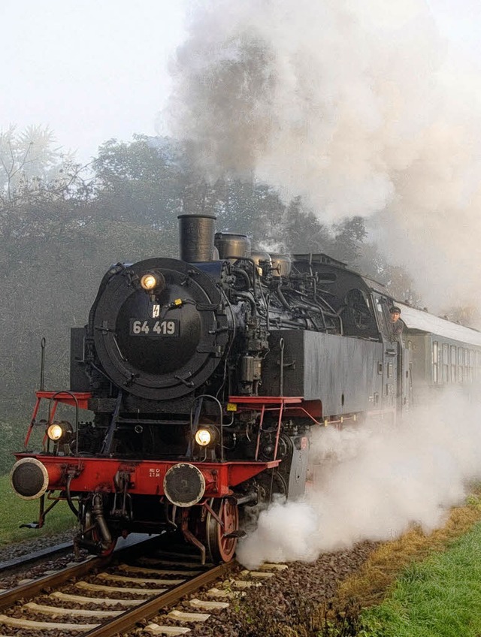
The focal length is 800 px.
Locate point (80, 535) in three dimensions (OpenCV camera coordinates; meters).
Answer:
(-1.44, 1.96, 7.21)

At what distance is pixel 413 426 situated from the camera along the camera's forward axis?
1382 centimetres

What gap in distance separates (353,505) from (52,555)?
3.50 metres

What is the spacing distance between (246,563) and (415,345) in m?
8.20

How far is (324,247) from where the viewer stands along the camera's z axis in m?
30.4

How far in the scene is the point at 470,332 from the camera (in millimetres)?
23094

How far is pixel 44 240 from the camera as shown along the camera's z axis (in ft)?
79.4

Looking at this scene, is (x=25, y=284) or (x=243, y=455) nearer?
(x=243, y=455)

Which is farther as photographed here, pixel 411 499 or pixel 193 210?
pixel 193 210

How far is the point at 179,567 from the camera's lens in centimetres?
757

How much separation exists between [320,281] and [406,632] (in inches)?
255

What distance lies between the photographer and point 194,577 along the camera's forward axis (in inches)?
272

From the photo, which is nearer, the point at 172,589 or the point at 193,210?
the point at 172,589

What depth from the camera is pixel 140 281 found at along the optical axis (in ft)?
25.2

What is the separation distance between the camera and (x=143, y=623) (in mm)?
5625

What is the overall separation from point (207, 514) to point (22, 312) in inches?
667

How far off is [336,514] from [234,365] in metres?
2.49

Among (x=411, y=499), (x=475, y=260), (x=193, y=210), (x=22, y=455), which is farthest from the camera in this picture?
(x=193, y=210)

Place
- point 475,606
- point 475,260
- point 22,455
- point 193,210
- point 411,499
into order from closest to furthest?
1. point 475,606
2. point 22,455
3. point 411,499
4. point 475,260
5. point 193,210

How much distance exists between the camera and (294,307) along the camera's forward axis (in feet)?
31.3

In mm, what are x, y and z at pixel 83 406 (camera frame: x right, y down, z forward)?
(-1636, 910, 8281)

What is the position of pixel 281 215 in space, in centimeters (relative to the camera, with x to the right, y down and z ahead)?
(159, -402, 3100)

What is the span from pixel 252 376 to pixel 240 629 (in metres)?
2.79
